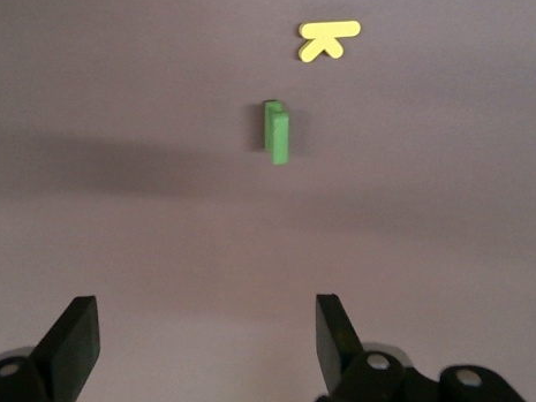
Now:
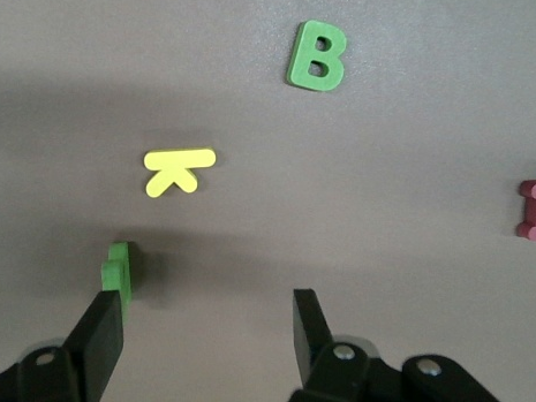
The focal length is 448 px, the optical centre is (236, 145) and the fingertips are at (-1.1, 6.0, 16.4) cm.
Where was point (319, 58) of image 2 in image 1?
out of view
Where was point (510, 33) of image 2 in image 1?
out of view
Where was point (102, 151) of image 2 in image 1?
[264, 23]
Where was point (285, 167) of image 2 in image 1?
[415, 38]
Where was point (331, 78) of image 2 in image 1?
out of view
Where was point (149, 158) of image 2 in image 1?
[304, 28]
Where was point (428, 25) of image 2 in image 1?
out of view
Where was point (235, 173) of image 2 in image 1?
[376, 42]
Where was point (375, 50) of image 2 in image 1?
out of view
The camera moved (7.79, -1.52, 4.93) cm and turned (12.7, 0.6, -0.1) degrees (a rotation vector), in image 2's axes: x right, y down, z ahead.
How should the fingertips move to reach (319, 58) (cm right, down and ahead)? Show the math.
Same point in image 1: out of view, so can't triangulate
Depth by eye ≈ 20.9 cm
Right of the camera = (x − centre x) × depth ÷ focal length = (319 − 236) × 20.9 ÷ 448 = 3.9 cm
Down from the camera = (y − centre y) × depth ÷ focal length = (58 − 145) × 20.9 ÷ 448 = -4.1 cm
From the fingertips = (right, down, depth) − fingertips = (3.9, -4.1, 20.9) − (-1.1, 6.0, 16.4) = (5.0, -10.1, 4.5) cm
Between the fingers? no
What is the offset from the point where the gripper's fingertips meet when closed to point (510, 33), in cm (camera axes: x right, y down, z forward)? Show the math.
Same point in image 1: out of view, so can't triangulate
Depth by eye ≈ 22.3 cm
Right of the camera ≈ 13.8 cm
Down from the camera ≈ -5.7 cm
From the fingertips = (right, down, depth) − fingertips = (13.8, -5.7, 22.3) − (-1.1, 6.0, 16.4) = (14.9, -11.7, 5.9) cm
Between the fingers? no
